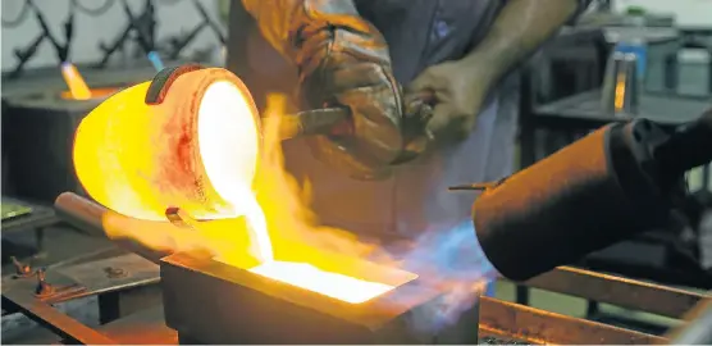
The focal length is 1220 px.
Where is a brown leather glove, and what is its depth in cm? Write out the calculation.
Pixel: (355, 90)
Edge pixels: (329, 23), (377, 178)
Span in pixels = √((377 − 329)² + (178 − 23)²) = 162 px
Real span ≈ 20.6 cm
Depth = focal length × real span ÷ span in pixels = 1220 × 20.6 ÷ 162 = 155.1 cm
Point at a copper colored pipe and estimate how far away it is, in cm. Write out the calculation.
Pixel: (95, 224)
Edge pixels: (56, 199), (163, 256)
Span in pixels = √((163 − 56)² + (256 − 199)²) = 121 px
Real span ≈ 15.1 cm
Depth = focal length × real span ÷ span in pixels = 1220 × 15.1 ÷ 121 = 152.2 cm
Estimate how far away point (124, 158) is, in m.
1.32
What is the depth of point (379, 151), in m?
1.55
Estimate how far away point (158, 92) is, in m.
1.30
